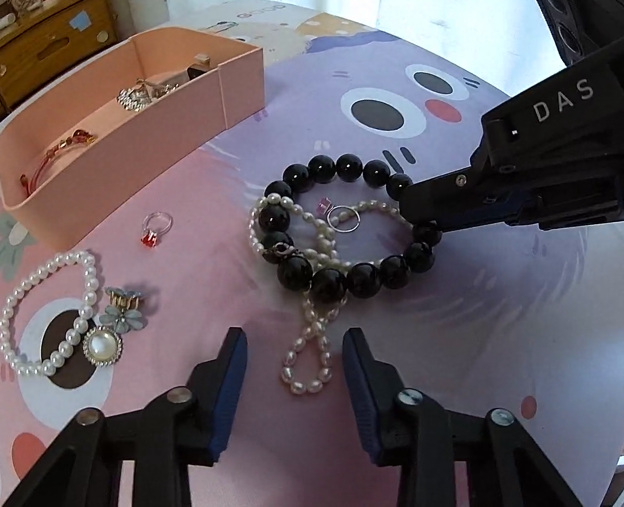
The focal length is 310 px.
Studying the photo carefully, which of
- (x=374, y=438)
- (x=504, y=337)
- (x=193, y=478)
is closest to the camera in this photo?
(x=374, y=438)

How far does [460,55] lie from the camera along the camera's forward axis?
0.28 meters

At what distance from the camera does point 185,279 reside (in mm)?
138

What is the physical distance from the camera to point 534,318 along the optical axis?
0.14 meters

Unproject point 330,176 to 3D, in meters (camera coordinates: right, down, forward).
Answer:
(0.010, -0.042, 0.166)

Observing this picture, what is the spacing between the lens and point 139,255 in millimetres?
142

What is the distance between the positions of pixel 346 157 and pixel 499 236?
0.344ft

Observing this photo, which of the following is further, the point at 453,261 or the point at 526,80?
the point at 526,80

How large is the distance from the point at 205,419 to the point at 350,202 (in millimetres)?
130

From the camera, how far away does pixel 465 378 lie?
0.12 metres

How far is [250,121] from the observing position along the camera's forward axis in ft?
0.65

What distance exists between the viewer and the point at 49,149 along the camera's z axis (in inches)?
7.00

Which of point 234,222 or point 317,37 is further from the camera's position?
point 317,37

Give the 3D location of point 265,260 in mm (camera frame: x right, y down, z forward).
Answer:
(-22, 3, 147)

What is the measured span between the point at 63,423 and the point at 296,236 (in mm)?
150

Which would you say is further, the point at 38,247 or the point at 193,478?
the point at 38,247

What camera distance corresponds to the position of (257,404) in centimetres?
11.4

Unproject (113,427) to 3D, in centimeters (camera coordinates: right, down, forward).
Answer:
(-5.3, 4.7, 6.2)

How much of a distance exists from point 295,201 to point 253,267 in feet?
0.14

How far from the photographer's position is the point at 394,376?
0.09 m

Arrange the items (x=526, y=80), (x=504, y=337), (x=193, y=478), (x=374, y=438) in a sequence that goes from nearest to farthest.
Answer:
(x=374, y=438), (x=193, y=478), (x=504, y=337), (x=526, y=80)

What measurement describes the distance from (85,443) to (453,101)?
321mm

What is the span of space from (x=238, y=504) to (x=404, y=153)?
0.21 metres
